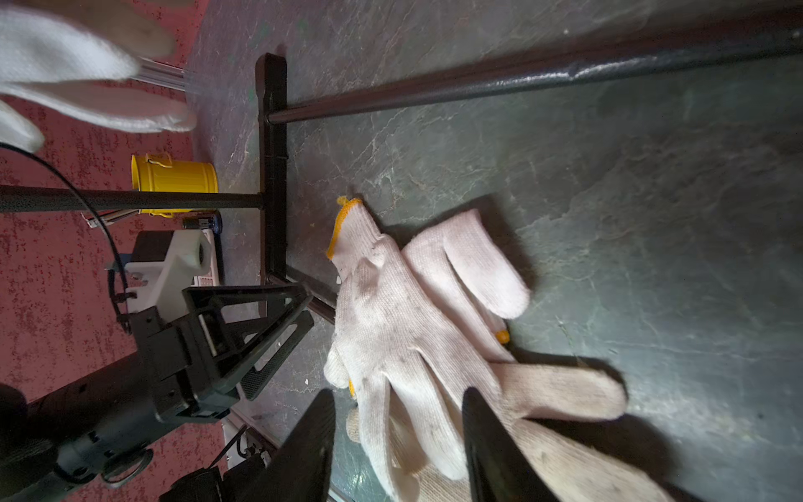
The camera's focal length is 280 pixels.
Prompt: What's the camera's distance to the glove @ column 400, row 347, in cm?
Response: 17.4 centimetres

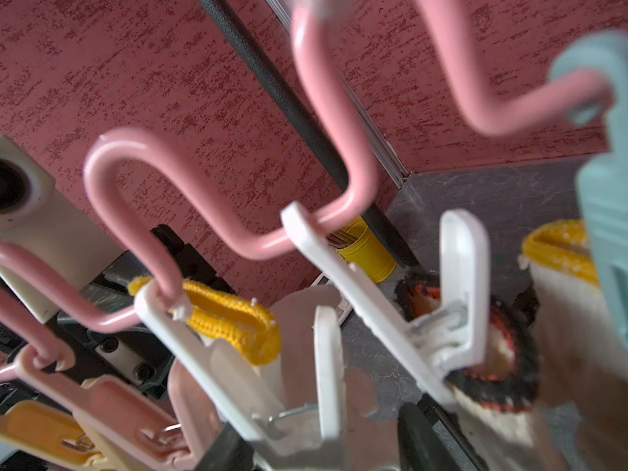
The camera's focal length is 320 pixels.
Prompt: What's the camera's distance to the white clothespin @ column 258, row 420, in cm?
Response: 8.1 centimetres

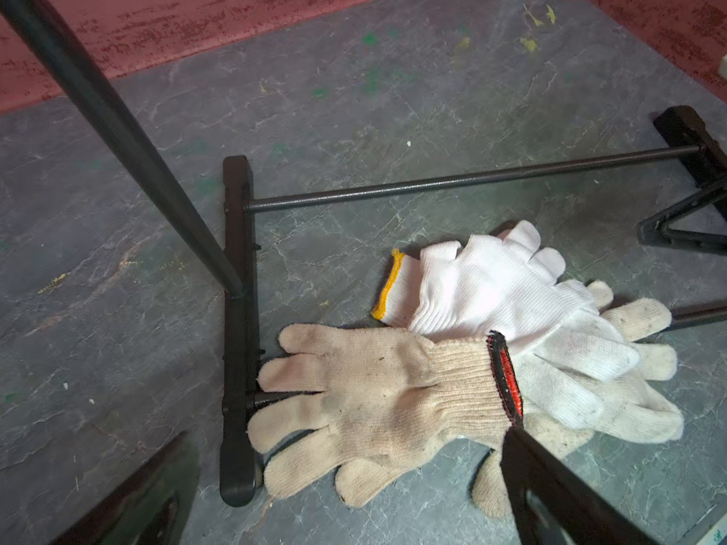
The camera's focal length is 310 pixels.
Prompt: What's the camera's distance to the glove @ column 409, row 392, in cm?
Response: 25.4 centimetres

